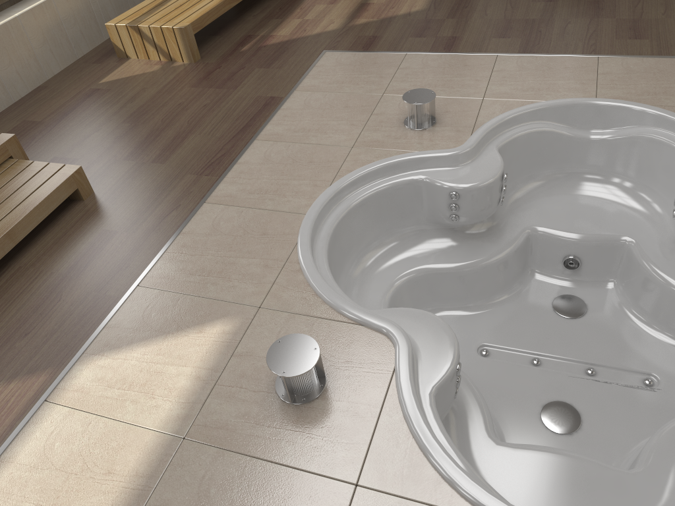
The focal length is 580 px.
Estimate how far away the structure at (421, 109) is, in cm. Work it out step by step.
Opposite edges: (419, 88), (419, 130)
True span ≈ 19.1 cm
Span in the image = 130 - 88 = 42 px
Depth = focal length * true span / span in the image = 580 * 19.1 / 42 = 263.8 cm
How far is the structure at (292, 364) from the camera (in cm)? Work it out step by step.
Opposite edges: (296, 333), (296, 404)
True span ≈ 20.0 cm
Span in the image = 404 - 333 = 71 px
Depth = focal length * true span / span in the image = 580 * 20.0 / 71 = 163.4 cm
